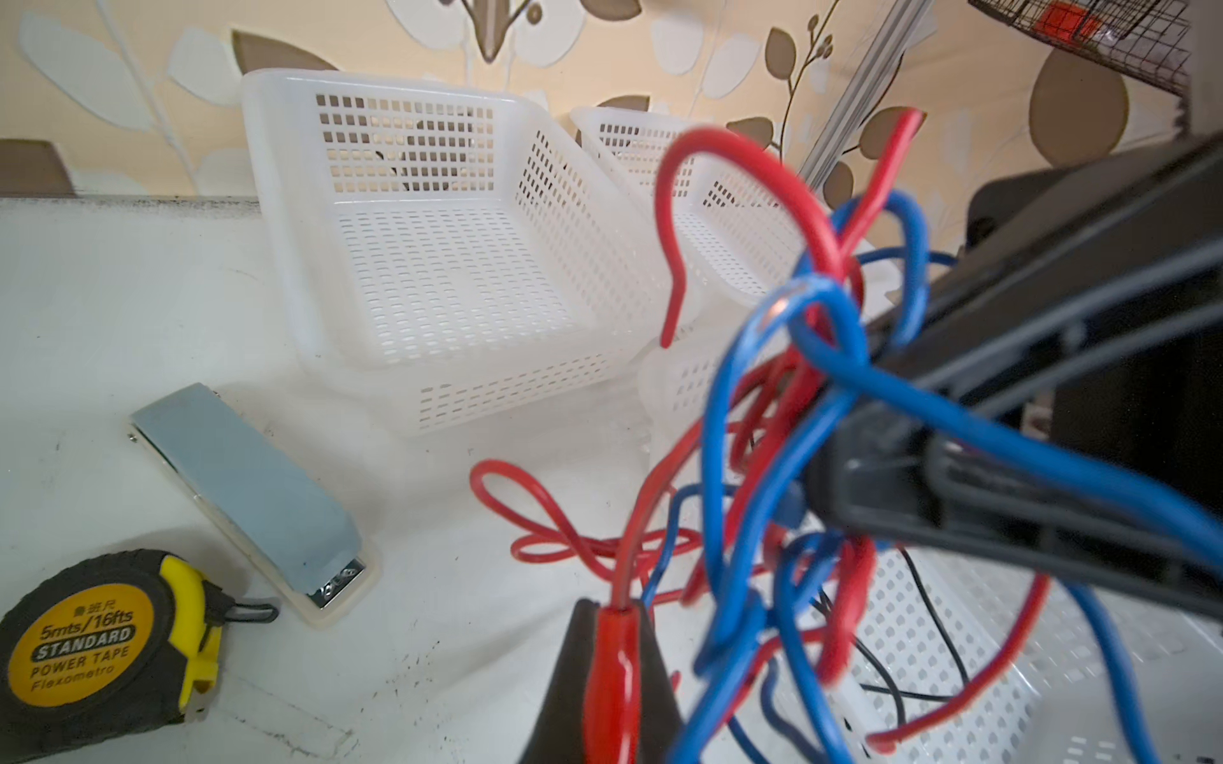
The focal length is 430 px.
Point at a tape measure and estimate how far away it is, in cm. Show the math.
Pixel: (112, 638)
Edges: (107, 555), (149, 729)
Size in pixels = √((149 - 107)² + (729 - 555)²) = 179 px
Physical size ≈ 7.2 cm
Depth = focal length · physical size / size in pixels = 430 · 7.2 / 179 = 17.3 cm
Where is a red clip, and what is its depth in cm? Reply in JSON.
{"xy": [613, 686], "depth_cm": 6.6}
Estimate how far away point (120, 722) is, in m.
0.167
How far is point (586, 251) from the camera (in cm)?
42.1
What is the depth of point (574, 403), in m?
0.365
